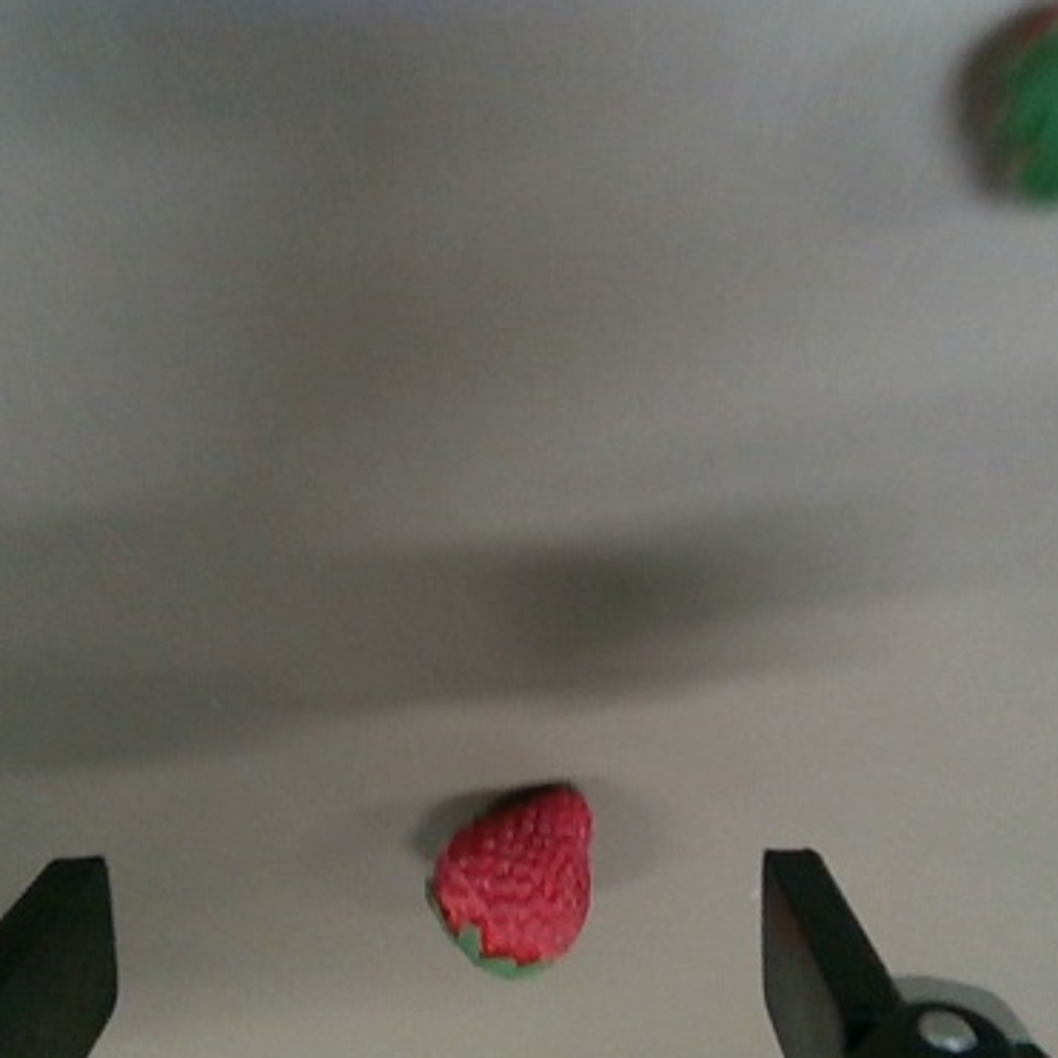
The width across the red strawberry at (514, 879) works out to 3.5 cm.
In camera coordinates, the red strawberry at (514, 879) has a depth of 21.8 cm.
